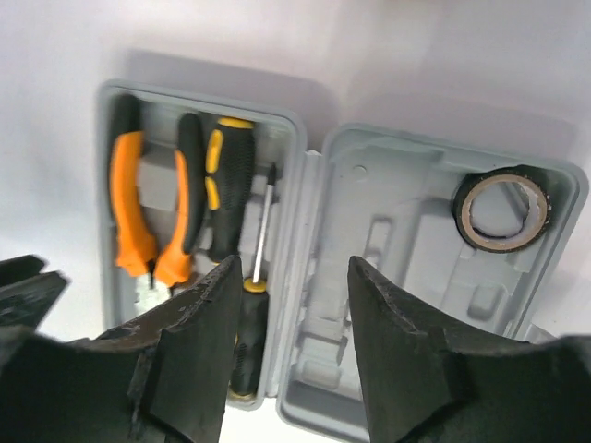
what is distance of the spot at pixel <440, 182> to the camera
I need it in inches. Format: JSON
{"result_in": 7.6}
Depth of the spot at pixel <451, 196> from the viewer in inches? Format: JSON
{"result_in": 7.7}
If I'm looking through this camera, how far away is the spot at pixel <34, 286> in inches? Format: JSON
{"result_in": 7.8}
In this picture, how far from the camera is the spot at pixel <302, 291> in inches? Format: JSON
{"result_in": 8.4}
